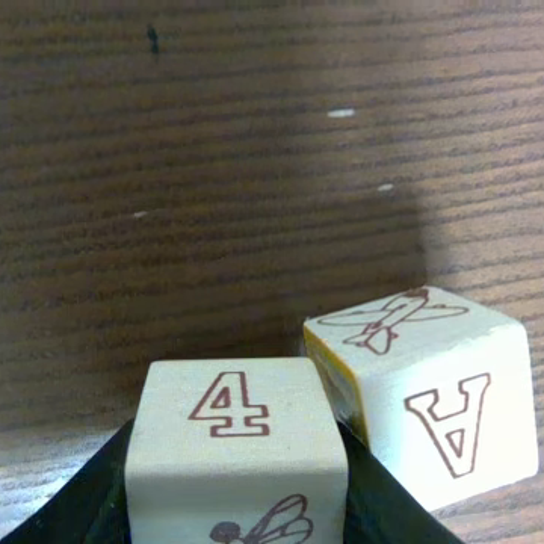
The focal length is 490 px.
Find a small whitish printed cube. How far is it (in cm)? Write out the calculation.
Pixel: (236, 469)
Edges: (129, 451), (343, 451)
Apparent size = 343 - 129 = 214 px
Actual size ≈ 3.2 cm
Distance = focal length * actual size / apparent size = 490 * 3.2 / 214 = 7.3 cm
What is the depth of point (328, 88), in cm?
9.6
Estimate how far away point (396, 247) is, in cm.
10.6
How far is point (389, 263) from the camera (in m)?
0.106
